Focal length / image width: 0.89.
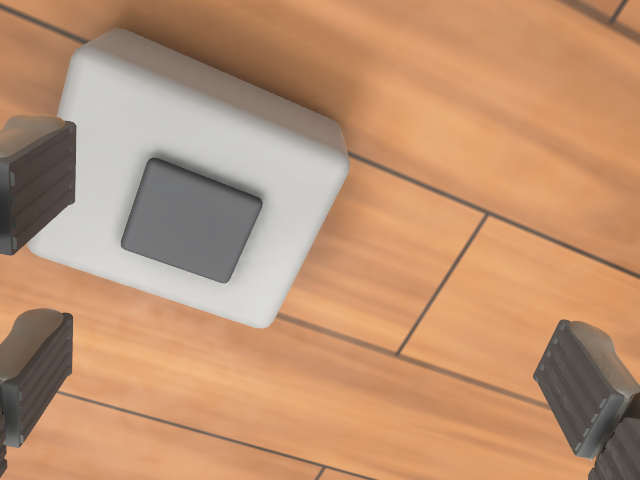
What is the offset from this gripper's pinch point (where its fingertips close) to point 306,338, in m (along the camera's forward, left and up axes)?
(0.203, 0.008, -0.044)

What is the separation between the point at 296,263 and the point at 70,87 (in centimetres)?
11.8

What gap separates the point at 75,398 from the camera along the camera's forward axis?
1.216ft

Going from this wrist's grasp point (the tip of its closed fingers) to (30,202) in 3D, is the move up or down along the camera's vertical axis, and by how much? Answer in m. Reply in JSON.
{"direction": "up", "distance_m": 0.025}

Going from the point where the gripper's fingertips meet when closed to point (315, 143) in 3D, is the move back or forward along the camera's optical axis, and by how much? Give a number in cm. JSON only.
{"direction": "forward", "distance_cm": 8.6}

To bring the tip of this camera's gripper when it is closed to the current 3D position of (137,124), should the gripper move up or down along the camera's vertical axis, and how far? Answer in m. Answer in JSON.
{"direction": "up", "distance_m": 0.063}

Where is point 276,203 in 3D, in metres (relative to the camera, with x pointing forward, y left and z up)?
(0.246, 0.019, 0.016)

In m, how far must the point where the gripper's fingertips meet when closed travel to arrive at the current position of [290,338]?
0.208

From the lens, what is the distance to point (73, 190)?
13.6cm

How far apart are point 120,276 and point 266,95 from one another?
0.107 metres

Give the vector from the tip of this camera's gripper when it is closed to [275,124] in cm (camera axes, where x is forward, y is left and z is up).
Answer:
(8.3, 1.8, 6.5)

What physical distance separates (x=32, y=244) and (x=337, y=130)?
146 millimetres

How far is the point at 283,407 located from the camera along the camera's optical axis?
383 mm

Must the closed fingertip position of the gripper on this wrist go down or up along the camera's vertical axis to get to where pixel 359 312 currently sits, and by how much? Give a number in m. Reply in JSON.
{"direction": "down", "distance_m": 0.027}

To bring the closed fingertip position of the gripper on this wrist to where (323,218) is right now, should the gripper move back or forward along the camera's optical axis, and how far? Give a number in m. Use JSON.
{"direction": "forward", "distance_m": 0.101}

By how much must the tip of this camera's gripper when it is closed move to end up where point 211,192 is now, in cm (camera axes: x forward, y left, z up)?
(8.1, 4.4, 3.7)

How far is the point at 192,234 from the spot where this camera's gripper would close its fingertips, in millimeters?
107

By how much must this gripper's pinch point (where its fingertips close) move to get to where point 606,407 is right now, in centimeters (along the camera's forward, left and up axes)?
(-2.4, -6.5, -2.1)

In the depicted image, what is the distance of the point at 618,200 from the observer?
1.052 ft

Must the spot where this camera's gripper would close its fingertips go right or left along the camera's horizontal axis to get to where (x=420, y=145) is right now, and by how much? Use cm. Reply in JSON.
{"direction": "right", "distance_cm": 5.3}
